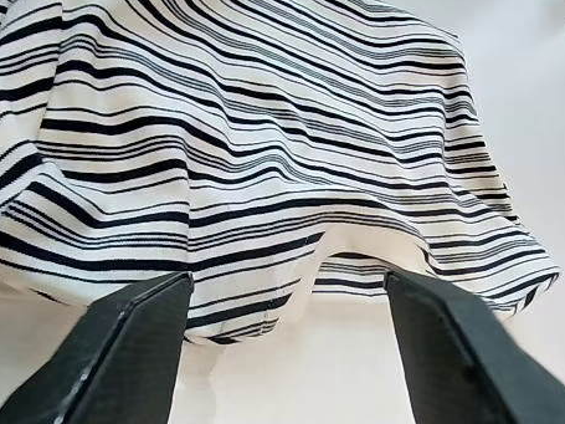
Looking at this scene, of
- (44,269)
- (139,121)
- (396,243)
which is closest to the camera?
(44,269)

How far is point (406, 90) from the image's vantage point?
11.12 inches

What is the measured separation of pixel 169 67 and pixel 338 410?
6.66 inches

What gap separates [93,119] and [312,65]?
0.458 feet

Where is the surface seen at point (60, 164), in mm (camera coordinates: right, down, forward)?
(-77, -16, 137)

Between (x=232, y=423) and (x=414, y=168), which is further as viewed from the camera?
(x=414, y=168)

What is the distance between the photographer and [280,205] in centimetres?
16.9

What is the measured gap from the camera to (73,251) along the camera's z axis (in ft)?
0.399

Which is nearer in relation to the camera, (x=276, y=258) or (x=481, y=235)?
(x=276, y=258)

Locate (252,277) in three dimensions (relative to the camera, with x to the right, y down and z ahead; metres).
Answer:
(-0.012, 0.026, 0.149)

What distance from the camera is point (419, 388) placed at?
2.97 inches

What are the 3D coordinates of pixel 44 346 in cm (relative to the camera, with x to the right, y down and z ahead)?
(-7.5, 4.2, 11.6)

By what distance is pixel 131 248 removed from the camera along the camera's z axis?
0.429 feet

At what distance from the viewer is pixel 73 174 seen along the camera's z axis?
0.137 metres

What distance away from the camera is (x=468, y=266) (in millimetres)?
234

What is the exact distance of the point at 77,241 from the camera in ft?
0.406

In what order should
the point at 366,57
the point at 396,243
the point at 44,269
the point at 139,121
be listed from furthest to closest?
1. the point at 366,57
2. the point at 396,243
3. the point at 139,121
4. the point at 44,269

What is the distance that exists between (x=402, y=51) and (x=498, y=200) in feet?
0.434

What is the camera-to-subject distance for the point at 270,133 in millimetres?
195

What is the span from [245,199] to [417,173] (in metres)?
0.134

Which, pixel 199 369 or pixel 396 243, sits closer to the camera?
pixel 199 369

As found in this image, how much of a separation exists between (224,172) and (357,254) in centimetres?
7.9
